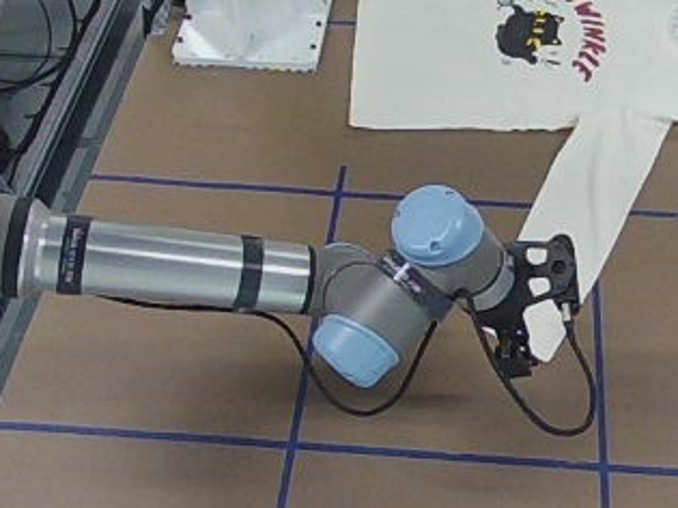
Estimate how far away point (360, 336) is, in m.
0.709
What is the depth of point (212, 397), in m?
1.056
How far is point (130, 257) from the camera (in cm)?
75.3
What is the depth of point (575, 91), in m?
1.377
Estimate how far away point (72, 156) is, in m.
2.372
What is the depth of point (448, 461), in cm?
100.9
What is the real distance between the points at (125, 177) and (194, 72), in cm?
24.9
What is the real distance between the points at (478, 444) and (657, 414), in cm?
24.0
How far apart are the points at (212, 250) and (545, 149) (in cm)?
67.2
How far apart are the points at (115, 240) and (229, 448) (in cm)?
38.4
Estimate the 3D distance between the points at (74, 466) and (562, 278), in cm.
66.9
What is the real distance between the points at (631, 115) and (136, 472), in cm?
92.2
